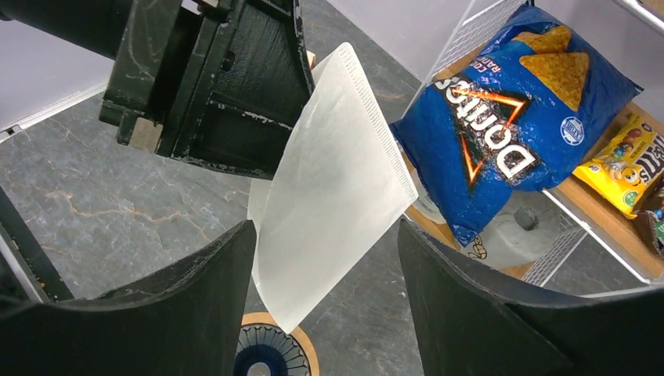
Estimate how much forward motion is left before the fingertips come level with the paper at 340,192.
2.6 centimetres.
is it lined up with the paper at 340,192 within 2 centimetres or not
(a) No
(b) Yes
b
